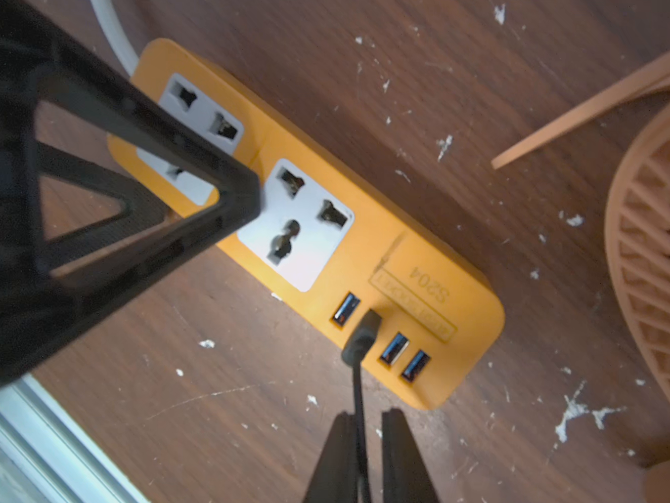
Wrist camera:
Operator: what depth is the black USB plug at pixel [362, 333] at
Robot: approx. 0.112 m
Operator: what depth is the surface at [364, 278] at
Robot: approx. 0.123 m
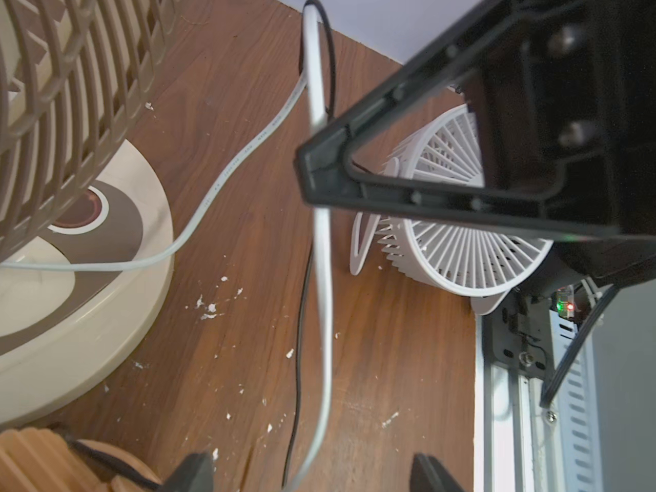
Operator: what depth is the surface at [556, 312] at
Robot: approx. 0.340 m
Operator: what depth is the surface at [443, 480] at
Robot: approx. 0.078 m
